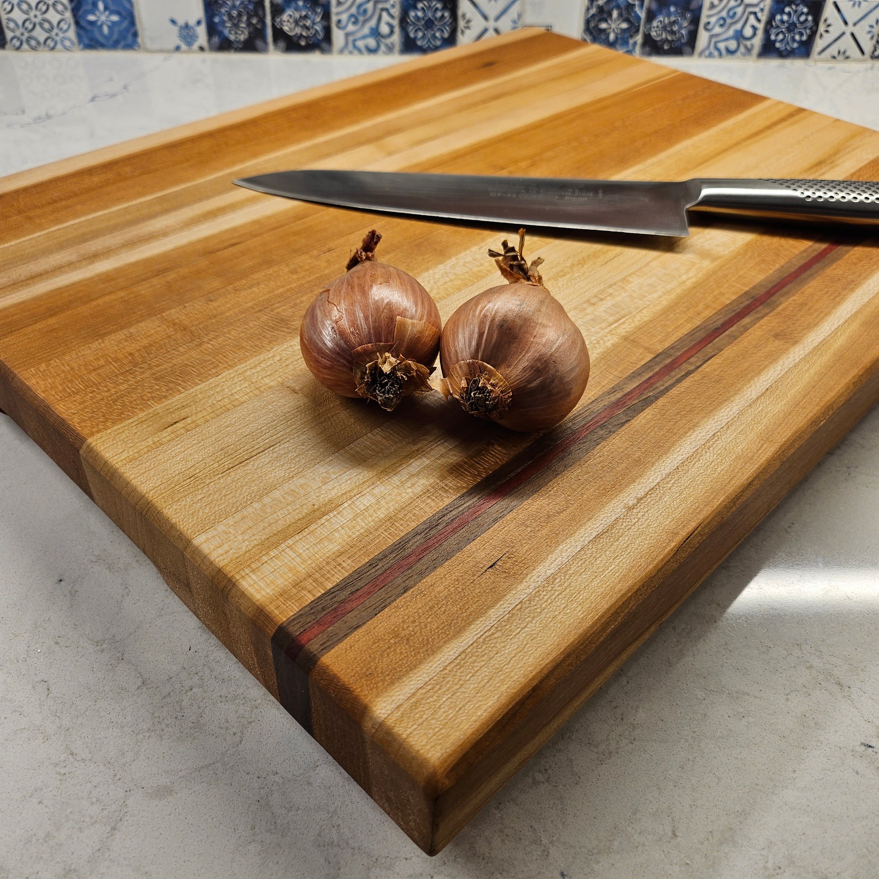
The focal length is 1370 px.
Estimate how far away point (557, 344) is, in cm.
45.4
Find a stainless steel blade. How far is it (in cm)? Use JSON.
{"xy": [495, 198], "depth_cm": 60.4}
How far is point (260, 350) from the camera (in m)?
0.52
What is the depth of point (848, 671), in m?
0.49
